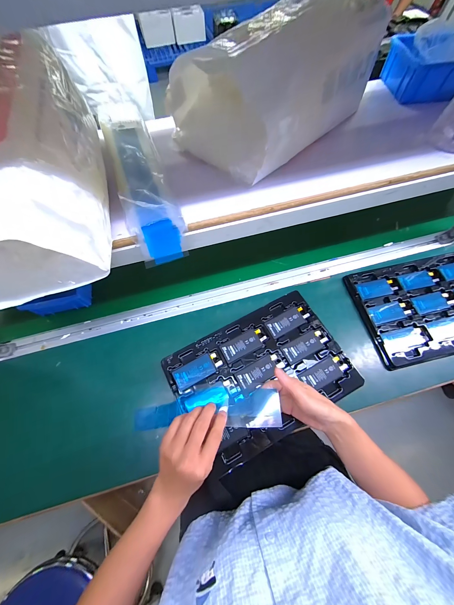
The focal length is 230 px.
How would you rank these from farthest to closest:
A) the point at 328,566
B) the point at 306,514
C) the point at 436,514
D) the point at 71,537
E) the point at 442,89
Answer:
the point at 71,537
the point at 442,89
the point at 436,514
the point at 306,514
the point at 328,566

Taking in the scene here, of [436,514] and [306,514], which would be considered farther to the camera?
[436,514]

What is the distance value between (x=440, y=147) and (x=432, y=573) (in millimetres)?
592

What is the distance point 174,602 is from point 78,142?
55.5 centimetres

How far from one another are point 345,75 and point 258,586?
65.5 centimetres

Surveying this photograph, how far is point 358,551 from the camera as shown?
0.724 ft

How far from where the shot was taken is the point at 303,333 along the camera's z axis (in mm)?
480

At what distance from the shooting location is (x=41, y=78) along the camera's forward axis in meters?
0.29

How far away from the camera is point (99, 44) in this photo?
80.8 cm

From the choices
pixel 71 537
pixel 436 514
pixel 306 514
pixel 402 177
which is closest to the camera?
pixel 306 514

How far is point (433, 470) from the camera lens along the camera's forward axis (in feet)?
4.02

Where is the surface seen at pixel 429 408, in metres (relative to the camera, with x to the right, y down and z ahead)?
(1.045, 0.546, 1.174)

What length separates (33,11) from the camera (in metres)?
0.16

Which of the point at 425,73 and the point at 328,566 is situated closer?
the point at 328,566

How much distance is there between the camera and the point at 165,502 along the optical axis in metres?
0.31

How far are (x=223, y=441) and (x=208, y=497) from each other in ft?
0.42

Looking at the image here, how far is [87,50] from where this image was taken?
81.0 centimetres

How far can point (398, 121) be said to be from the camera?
18.09 inches

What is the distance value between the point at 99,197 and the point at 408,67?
624mm

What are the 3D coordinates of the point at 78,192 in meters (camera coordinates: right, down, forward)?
(-0.175, -0.130, 0.269)

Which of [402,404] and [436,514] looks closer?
[436,514]

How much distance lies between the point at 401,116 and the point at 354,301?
38.5 cm

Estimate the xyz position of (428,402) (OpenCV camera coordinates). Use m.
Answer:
(1.036, 0.516, 1.172)
